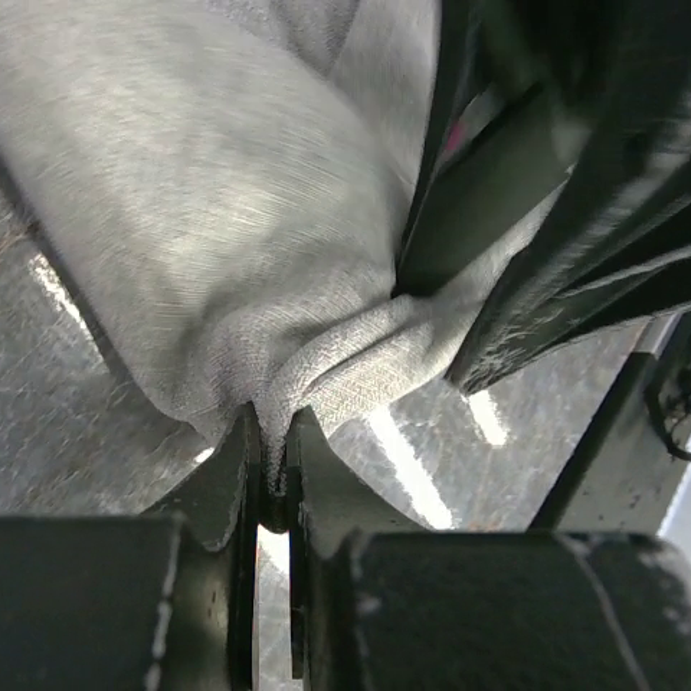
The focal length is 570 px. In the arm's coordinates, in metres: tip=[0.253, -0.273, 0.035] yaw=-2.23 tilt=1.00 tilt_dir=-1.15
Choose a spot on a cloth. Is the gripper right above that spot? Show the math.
Cloth: pixel (212, 157)
Going straight down, the gripper lands at: (223, 406)
Offset right in the picture ≈ -0.016 m
Offset up in the picture ≈ 0.067 m
Picture right, in the arm's axes = (cos(yaw), sin(yaw)) = (cos(-2.23), sin(-2.23)) = (-0.612, -0.790)
Picture up, in the arm's axes = (-sin(yaw), cos(yaw)) = (0.790, -0.612)
Move = offset right · picture right + offset up · picture up = -0.016 · (-0.612, -0.790) + 0.067 · (0.790, -0.612) = (0.063, -0.028) m
New position = tip + move = (0.253, -0.273) + (0.063, -0.028) = (0.316, -0.301) m
Distance to move = √(0.063² + (-0.028)²) = 0.069 m
Lined up (within 0.02 m)? 0.069 ≥ 0.02, so no
